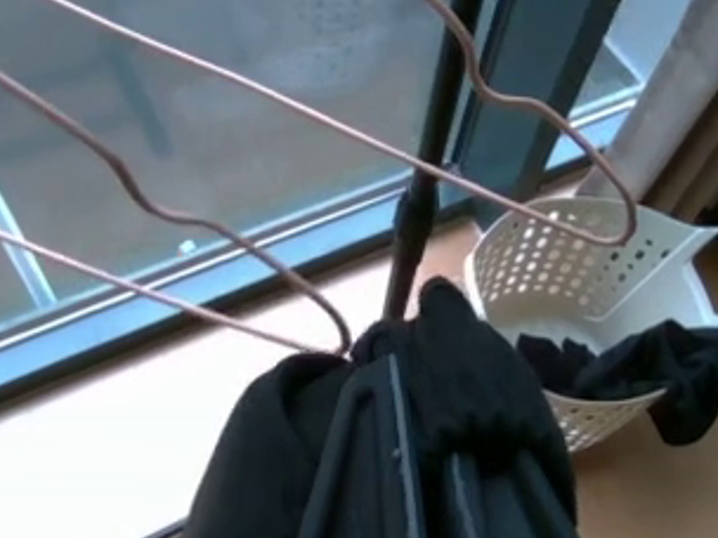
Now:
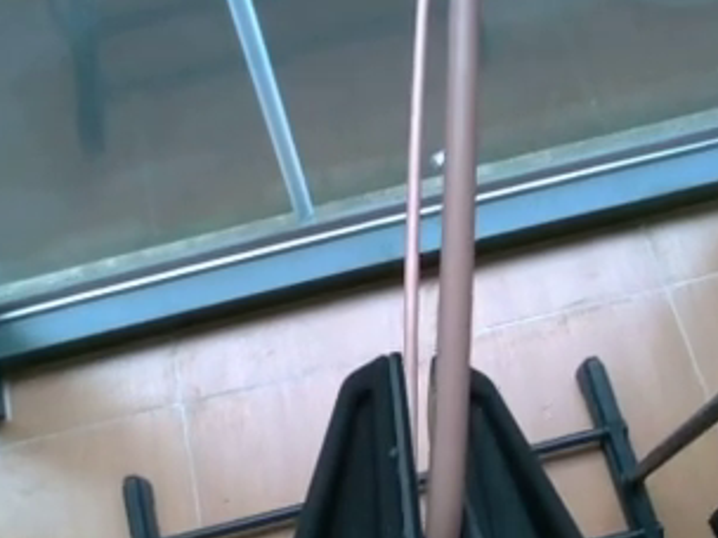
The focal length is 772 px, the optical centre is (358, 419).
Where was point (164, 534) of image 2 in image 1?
out of view
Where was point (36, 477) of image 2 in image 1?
out of view
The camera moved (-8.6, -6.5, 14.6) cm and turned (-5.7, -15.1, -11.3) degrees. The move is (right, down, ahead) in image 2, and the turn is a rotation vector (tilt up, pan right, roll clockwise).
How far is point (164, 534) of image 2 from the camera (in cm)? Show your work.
In image 1: out of view, so can't triangulate
Depth by eye ~ 121.5 cm
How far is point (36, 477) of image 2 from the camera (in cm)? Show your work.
In image 1: out of view, so can't triangulate
Depth by eye ~ 126.3 cm
